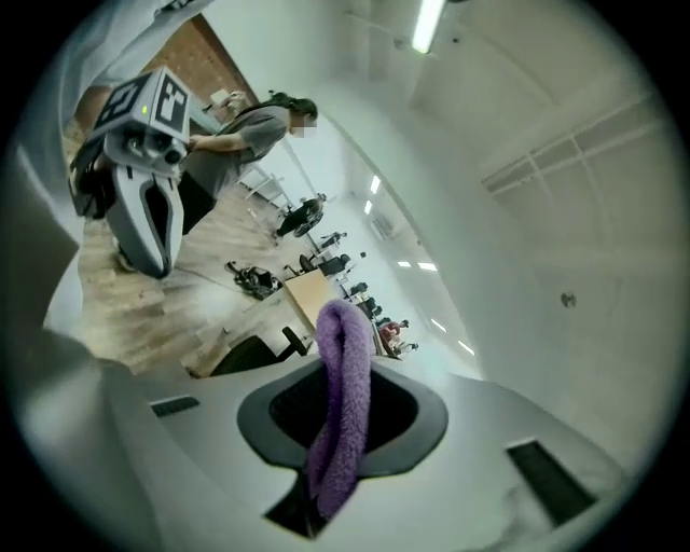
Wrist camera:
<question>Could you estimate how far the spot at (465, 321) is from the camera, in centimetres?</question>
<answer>202.6 cm.</answer>
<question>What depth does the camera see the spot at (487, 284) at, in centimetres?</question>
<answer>Roughly 183.0 cm from the viewpoint.</answer>
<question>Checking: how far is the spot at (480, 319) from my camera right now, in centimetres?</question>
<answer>That's 194.6 cm.</answer>
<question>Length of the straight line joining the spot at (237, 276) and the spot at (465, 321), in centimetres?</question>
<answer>That's roughly 310.2 cm.</answer>
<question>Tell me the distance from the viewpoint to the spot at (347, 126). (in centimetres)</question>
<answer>180.5 cm or so.</answer>
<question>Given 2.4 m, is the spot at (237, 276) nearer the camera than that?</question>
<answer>Yes</answer>
